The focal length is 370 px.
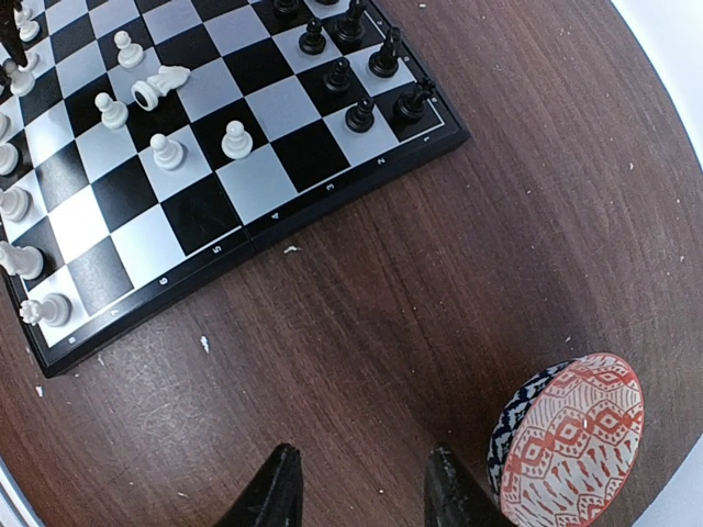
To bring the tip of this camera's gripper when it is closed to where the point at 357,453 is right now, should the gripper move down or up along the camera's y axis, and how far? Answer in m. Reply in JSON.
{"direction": "down", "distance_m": 0.056}

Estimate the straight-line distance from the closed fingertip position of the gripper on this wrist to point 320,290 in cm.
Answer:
11.5

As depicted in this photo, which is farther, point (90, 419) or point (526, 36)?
point (526, 36)

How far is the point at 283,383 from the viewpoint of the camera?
7.48 inches

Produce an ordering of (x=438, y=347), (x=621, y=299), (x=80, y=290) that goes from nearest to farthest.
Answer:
1. (x=80, y=290)
2. (x=438, y=347)
3. (x=621, y=299)

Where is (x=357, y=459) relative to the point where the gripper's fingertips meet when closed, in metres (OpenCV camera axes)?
(-0.001, 0.060, 0.102)

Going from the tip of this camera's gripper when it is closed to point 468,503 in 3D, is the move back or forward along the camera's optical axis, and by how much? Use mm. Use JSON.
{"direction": "back", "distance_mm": 32}

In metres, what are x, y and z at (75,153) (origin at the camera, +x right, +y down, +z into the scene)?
(-0.156, -0.059, 0.159)

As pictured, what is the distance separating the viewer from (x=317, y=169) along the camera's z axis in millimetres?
187

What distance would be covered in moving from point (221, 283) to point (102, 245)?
0.068 metres

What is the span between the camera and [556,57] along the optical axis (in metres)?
0.257

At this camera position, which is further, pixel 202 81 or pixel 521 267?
pixel 521 267

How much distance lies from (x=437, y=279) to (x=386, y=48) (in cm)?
13.5

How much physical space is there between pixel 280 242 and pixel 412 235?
0.244ft

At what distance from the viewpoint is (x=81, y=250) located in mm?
157

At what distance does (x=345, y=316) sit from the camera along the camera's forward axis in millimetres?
200

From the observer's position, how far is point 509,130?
0.235m

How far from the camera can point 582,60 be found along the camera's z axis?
265mm

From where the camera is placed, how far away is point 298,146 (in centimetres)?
18.6

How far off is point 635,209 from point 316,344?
28.5 centimetres

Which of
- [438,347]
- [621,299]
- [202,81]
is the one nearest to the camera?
[202,81]

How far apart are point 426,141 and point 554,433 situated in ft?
0.683

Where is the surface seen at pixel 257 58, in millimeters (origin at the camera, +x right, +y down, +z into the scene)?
(-56, -114, 185)

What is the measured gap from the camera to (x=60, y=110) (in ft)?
0.518

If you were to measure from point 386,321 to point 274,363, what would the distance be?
0.215ft

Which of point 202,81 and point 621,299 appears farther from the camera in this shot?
point 621,299

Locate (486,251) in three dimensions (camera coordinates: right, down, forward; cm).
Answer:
(8.0, -0.5, 22.2)
